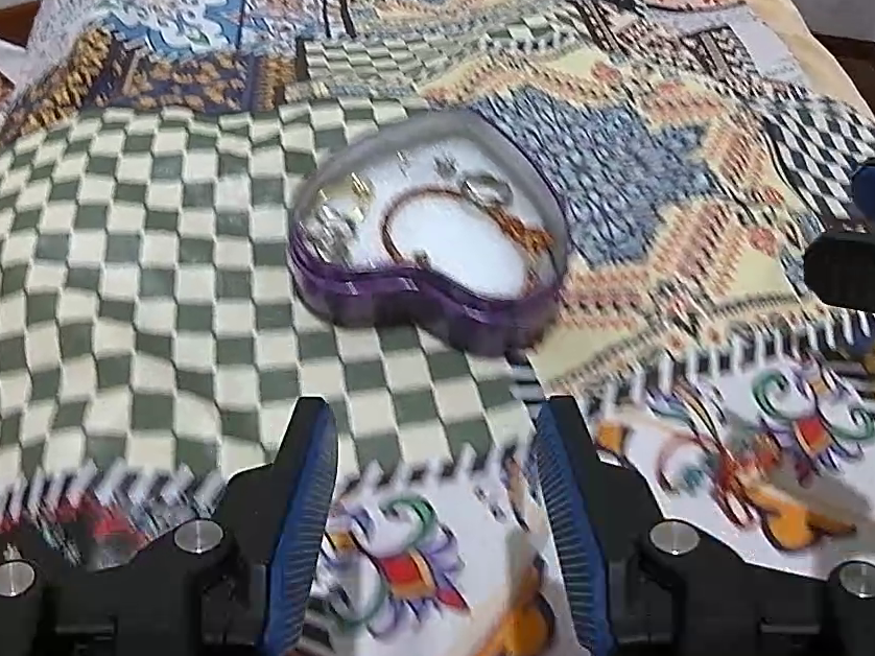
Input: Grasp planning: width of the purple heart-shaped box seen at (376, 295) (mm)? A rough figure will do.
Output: 99
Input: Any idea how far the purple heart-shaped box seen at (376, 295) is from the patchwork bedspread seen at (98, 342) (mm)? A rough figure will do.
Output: 99
